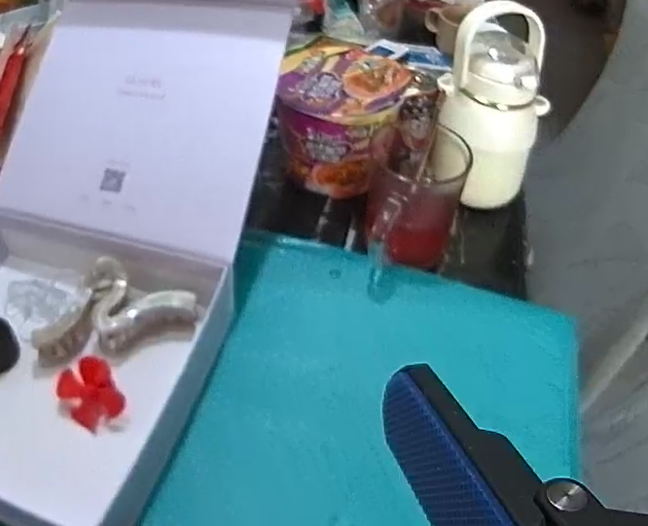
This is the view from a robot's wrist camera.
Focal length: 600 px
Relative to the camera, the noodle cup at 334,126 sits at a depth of 52 centimetres.
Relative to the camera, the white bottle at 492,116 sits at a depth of 51 centimetres.
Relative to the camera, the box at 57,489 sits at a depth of 35 centimetres.
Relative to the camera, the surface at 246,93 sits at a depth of 45 centimetres.
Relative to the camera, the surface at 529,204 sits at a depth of 91 centimetres.
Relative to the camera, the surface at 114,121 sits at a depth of 46 centimetres.
